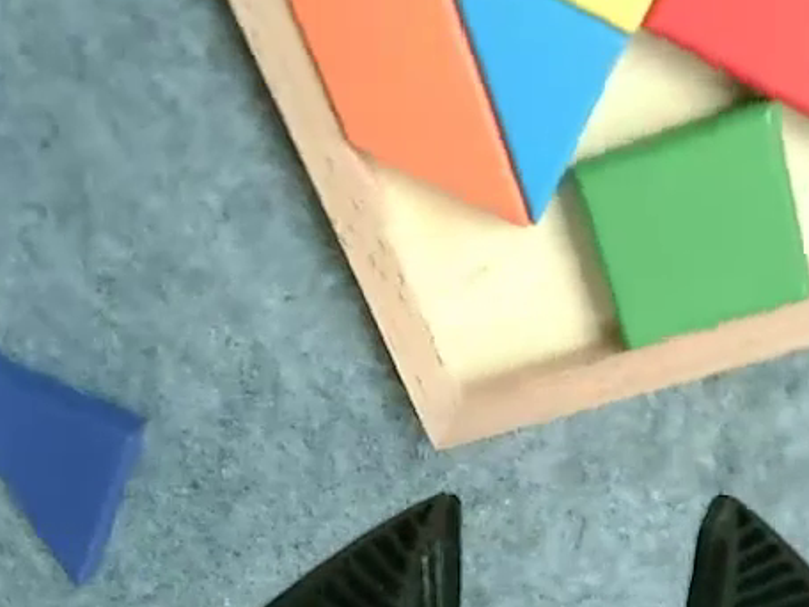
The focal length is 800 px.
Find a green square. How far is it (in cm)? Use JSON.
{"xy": [696, 220], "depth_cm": 14.1}
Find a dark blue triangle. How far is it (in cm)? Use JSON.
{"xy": [39, 448], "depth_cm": 16.9}
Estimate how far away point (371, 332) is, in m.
0.16
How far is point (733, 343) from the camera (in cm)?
15.2
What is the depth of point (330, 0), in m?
0.13
